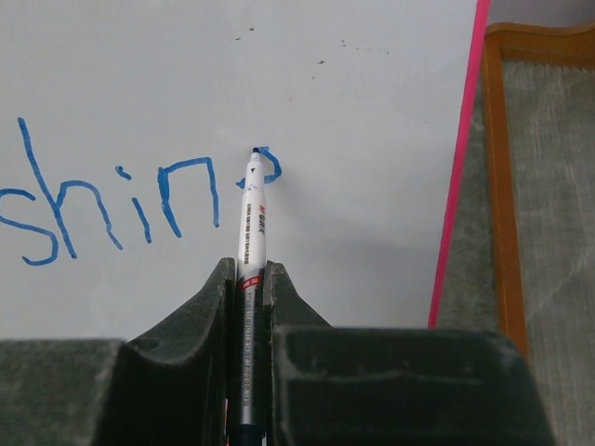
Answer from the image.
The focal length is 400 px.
Could you check if the spot at pixel (363, 123) is closer to the camera than 360 millimetres? (Y/N) Answer: Y
How far from the camera would you say the spot at pixel (537, 267) is? I need it in millimeters. No need to be exact. Don't use digits. Answer: three hundred eighty-four millimetres
how far is the spot at pixel (170, 85) from the spot at pixel (83, 321) in real life
I need it in millimeters. No need to be exact. Don't use digits. Answer: one hundred forty-eight millimetres
How far off is the spot at pixel (106, 60) from whoever took this picture? I need it in millimeters. No need to be exact. Don't use digits. Answer: one hundred fifty-five millimetres
Which is farther away in this picture, the spot at pixel (403, 99) or the spot at pixel (489, 49)? Answer: the spot at pixel (489, 49)
